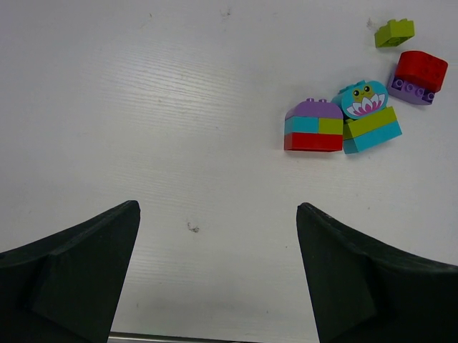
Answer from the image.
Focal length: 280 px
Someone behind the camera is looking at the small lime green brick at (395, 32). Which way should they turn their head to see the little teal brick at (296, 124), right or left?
left
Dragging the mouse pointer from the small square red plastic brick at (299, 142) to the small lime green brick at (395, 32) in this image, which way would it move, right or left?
right
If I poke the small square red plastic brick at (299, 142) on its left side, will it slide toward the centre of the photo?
no
